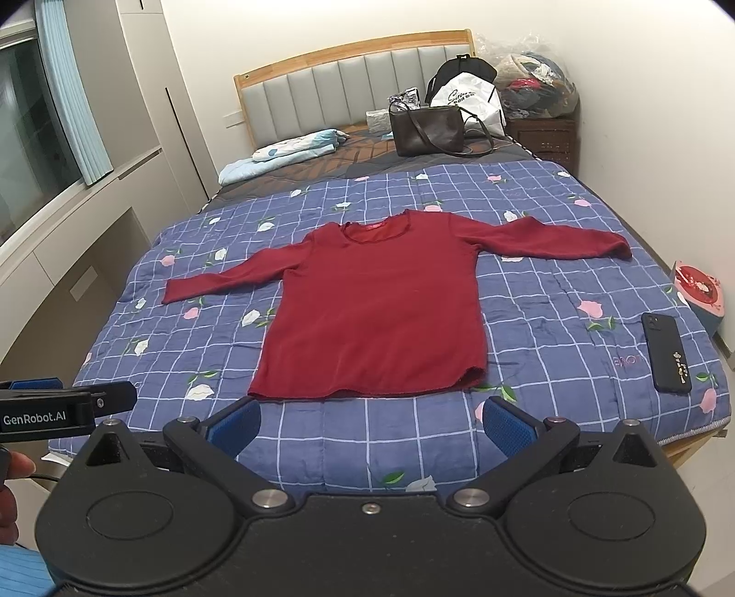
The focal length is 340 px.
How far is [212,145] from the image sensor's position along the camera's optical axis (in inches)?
86.22

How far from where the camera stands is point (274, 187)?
139.1 cm

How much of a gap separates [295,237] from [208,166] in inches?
75.25

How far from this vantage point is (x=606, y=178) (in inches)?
64.39

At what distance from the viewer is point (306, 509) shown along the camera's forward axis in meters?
0.053

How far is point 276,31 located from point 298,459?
2.423 metres

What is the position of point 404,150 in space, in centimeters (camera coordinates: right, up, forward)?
(13.8, 70.1, 133.1)

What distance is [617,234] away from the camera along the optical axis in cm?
63.0

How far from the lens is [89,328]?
1.559 m

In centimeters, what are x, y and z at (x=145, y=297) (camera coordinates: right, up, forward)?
(-68.7, 5.9, 88.6)

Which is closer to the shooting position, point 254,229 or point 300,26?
point 254,229

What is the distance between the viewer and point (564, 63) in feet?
5.107

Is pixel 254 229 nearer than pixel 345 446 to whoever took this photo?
No

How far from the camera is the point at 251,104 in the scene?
70.44 inches

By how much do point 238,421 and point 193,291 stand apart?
2.754 ft

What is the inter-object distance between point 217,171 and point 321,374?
245.4 centimetres

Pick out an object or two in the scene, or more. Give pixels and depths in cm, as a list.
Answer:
- headboard (322, 87): 174.3 cm
- brown handbag (430, 131): 126.2 cm
